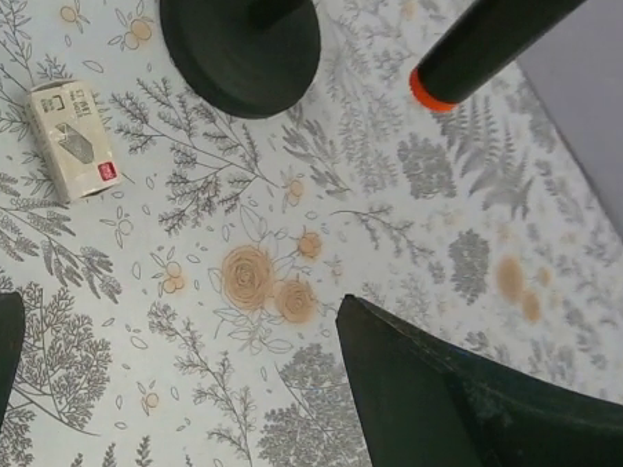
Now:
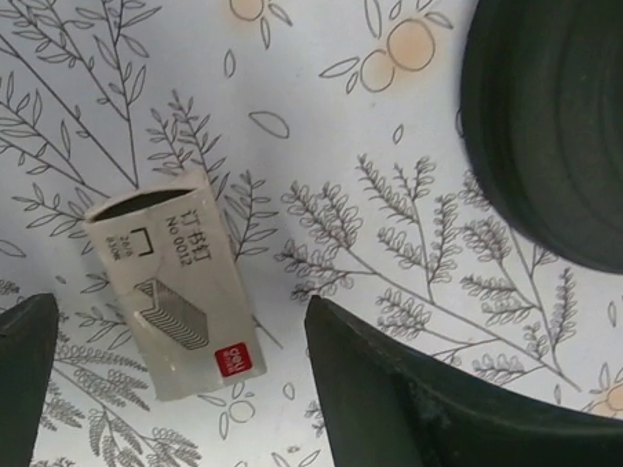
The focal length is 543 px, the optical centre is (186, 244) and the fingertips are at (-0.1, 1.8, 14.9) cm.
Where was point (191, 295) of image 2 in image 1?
[83, 133]
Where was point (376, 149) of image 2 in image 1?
[143, 74]
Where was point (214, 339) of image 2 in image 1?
[96, 158]
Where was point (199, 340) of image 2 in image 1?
[89, 158]
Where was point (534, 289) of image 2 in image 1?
[234, 135]
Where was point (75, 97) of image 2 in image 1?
out of view
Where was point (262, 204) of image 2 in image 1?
[101, 105]
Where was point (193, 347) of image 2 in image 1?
[86, 162]
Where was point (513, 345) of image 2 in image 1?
[238, 166]
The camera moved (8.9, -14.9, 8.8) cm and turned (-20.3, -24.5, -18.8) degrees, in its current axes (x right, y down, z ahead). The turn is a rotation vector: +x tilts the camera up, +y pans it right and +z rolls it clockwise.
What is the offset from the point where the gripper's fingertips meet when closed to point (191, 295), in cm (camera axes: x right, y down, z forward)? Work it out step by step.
Same point in image 1: (83, 133)
Lens distortion: small
Corrected for the turn = (83, 133) rotated by (20.3, 24.5, 18.8) degrees = (407, -92)
Disparity in y = -92 − 295 = -387 px
Pixels from centre = -92 − 244 = -336 px
Depth = (focal length × move down − pixels from centre × move ahead) / disparity = (543 × (-14.9) − (-336) × 8.8) / (-387) = (-8090.7 − (-2956.8)) / (-387) = -5133.9 / (-387) = 13.3 cm
Right of the camera = (x − centre x) × depth / focal length = (191 − 186) × 13.3 / 543 = 0.1 cm
Down from the camera = (y − centre y) × depth / focal length = (295 − 244) × 13.3 / 543 = 1.2 cm
Offset = (right, down, depth) − fingertips = (0.1, 1.2, 13.3) − (-0.1, 1.8, 14.9) = (0.2, -0.6, -1.6) cm
Between the fingers? maybe
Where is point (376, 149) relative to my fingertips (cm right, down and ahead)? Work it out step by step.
Same point in image 1: (143, 74)
Lens distortion: small
Corrected for the turn = (143, 74) rotated by (20.3, 24.5, 18.8) degrees = (517, -167)
Disparity in y = -167 − 149 = -316 px
Pixels from centre = -167 − 244 = -411 px
Depth = (focal length × move down − pixels from centre × move ahead) / disparity = (543 × (-14.9) − (-411) × 8.8) / (-316) = (-8090.7 − (-3616.8)) / (-316) = -4473.9 / (-316) = 14.2 cm
Right of the camera = (x − centre x) × depth / focal length = (376 − 186) × 14.2 / 543 = 5.0 cm
Down from the camera = (y − centre y) × depth / focal length = (149 − 244) × 14.2 / 543 = -2.5 cm
Offset = (right, down, depth) − fingertips = (5.0, -2.5, 14.2) − (-0.1, 1.8, 14.9) = (5.1, -4.3, -0.7) cm
Between the fingers? no
